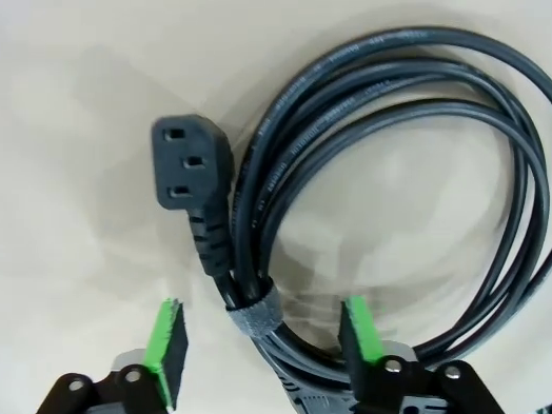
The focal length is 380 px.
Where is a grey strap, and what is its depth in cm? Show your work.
Pixel: (252, 311)
Edge pixels: (238, 328), (280, 304)
Span in pixels = sqrt((280 - 238)^2 + (328 - 304)^2) = 48 px
Physical span ≈ 1.7 cm
Depth = focal length * physical span / span in pixels = 380 * 1.7 / 48 = 13.5 cm
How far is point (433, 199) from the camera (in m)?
0.148
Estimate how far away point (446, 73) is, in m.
0.111
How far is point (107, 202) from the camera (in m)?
0.132
